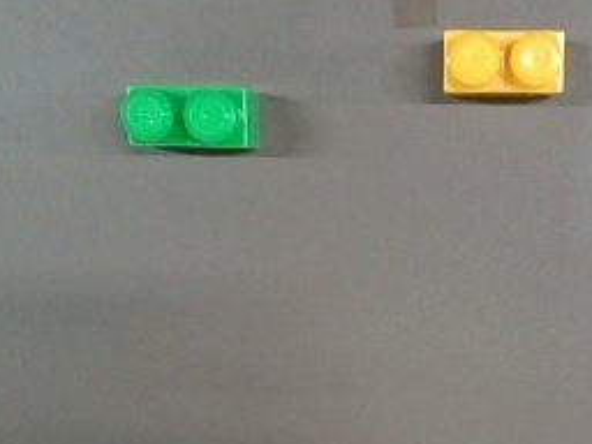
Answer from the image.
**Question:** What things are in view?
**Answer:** Two toy bricks, one green and one yellow-orange, on a grey surface.

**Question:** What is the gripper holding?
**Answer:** No gripper is visible in the photo, and nothing is seen being held.

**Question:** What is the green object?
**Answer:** It is a toy building brick with two round studs.

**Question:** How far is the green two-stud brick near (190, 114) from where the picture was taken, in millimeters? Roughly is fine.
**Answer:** 484

